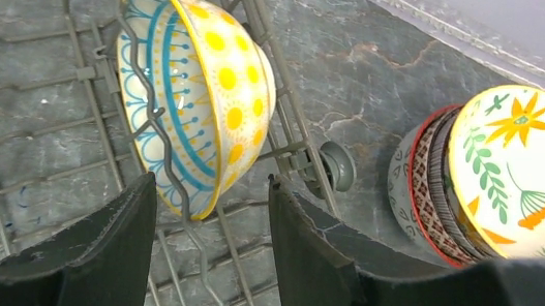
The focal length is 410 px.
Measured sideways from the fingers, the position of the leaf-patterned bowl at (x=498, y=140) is 203 mm right.
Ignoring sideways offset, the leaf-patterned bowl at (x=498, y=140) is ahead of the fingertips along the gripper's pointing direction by 99 mm.
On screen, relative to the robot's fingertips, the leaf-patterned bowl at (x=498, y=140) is higher.
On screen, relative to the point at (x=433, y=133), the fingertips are lower.
